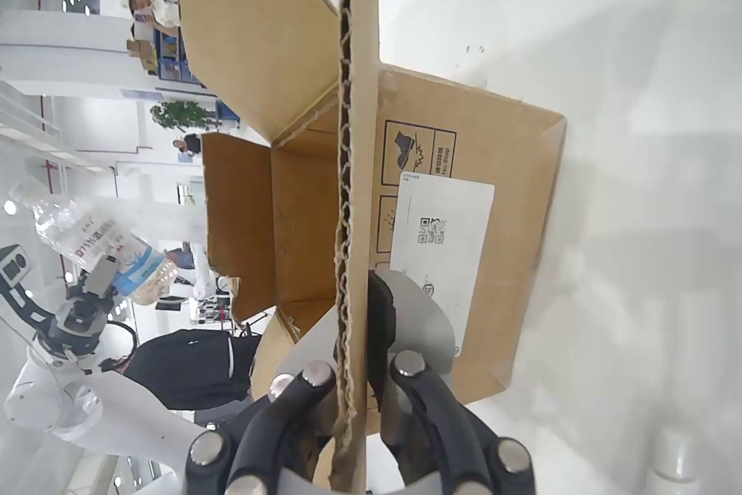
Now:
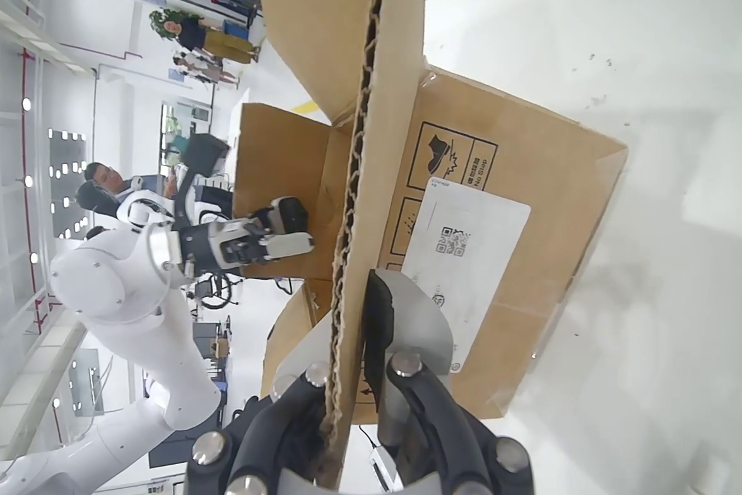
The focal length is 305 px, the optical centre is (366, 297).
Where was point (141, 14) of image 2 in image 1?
[144, 111]
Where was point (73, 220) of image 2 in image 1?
[113, 304]
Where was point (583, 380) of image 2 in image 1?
[526, 367]
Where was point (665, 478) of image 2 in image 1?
[623, 461]
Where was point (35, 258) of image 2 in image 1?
hidden
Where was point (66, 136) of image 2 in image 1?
hidden
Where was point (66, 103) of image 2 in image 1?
[92, 201]
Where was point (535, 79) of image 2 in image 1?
hidden
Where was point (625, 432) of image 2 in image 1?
[574, 415]
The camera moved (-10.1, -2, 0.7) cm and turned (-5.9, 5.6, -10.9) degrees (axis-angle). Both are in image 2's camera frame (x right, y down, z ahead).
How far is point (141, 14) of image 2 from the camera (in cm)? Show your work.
Same point in image 1: (144, 111)
Lens distortion: too large to triangulate
Estimated depth ≈ 461.6 cm
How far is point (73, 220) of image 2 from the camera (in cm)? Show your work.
Same point in image 1: (113, 304)
Lens distortion: too large to triangulate
Estimated depth ≈ 545.6 cm
